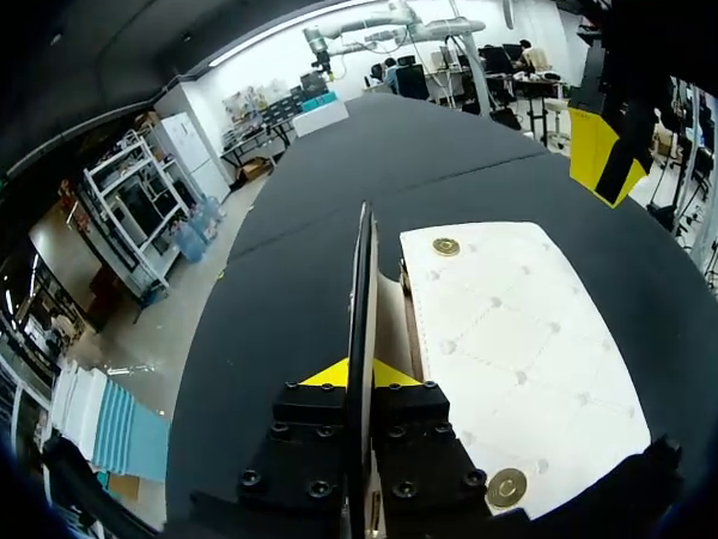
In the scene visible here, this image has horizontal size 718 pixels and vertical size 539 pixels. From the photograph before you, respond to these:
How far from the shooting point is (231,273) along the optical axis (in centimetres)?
41.8

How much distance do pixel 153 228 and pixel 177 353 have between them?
201.1 centimetres

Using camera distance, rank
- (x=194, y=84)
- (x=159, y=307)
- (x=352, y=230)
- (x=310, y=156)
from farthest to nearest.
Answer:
(x=194, y=84), (x=159, y=307), (x=310, y=156), (x=352, y=230)

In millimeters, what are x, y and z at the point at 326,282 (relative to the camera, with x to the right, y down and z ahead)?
(-41, 15, 311)

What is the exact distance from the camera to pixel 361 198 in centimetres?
43.7

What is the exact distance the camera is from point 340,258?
1.100 feet

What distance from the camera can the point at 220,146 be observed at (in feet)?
13.474

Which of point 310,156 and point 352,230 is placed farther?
point 310,156

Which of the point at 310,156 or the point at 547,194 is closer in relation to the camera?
the point at 547,194

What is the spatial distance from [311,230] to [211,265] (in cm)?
253.9

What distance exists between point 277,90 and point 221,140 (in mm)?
1500

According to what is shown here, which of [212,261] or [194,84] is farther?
[194,84]

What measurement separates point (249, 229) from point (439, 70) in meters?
5.477

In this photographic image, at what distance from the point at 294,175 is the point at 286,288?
489 mm

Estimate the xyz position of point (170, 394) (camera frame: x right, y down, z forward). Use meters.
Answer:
(-1.388, 0.914, 1.307)

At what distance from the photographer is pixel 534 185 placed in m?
0.304

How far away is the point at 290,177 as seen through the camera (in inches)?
27.76

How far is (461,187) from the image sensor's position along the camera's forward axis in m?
0.358

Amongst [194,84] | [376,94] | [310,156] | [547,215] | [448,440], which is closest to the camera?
[448,440]

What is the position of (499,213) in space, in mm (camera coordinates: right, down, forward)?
(182, -73, 288)

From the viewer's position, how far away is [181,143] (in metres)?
3.080

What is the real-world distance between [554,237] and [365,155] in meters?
0.511

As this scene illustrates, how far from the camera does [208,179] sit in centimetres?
373.0
